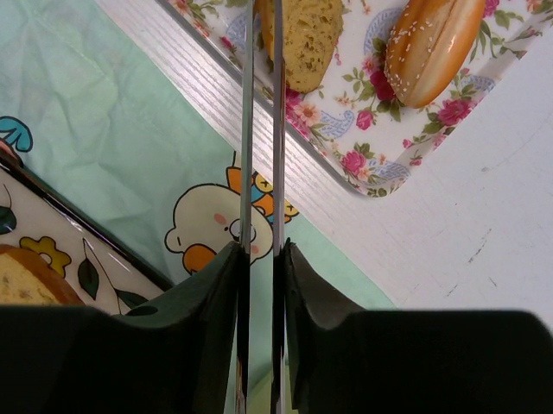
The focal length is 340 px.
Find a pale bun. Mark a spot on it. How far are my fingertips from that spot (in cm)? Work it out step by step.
Where the fingertips would meet: pixel (262, 249), depth ≈ 14.9 cm
Pale bun: pixel (435, 32), depth ≈ 18.9 cm
Ahead = object depth - fingertip depth = 18.9 - 14.9 = 4.0 cm
Right of the fingertips ≈ 9.6 cm
Down from the fingertips ≈ -11.8 cm
Distance = √(ahead² + right² + down²) = √(4.0² + 9.6² + (-11.8)²) = 15.7 cm
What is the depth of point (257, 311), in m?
0.251
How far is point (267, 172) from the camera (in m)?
0.235
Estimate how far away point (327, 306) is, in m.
0.079
